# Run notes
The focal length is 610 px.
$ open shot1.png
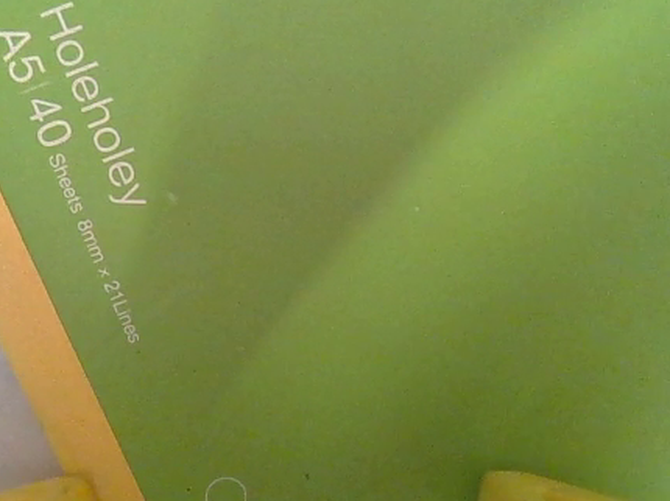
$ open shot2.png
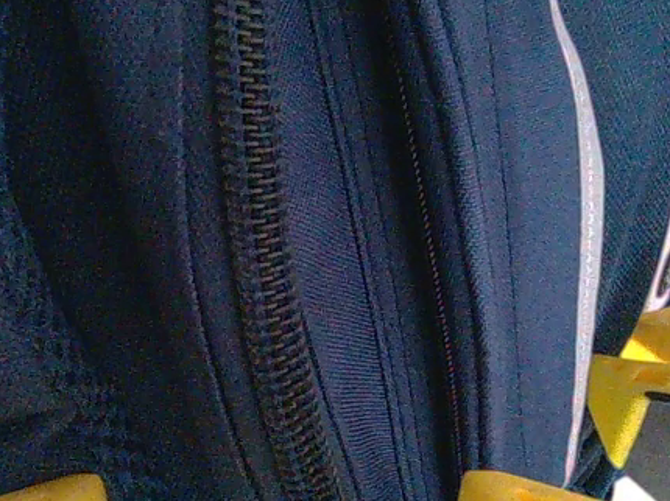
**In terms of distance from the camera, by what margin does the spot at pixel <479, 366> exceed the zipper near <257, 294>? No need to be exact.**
39 mm

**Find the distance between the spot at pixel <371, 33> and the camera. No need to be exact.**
107 mm

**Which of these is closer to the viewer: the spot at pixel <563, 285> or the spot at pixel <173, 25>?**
The spot at pixel <173, 25>

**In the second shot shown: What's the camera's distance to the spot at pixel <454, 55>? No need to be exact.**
111 mm

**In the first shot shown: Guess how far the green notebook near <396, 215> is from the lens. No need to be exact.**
85 mm

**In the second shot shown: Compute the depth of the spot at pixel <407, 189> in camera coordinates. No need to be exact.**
117 mm

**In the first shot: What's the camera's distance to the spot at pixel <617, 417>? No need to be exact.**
94 mm

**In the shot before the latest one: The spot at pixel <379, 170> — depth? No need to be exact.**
84 mm

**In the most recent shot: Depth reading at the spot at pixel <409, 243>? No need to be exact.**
119 mm

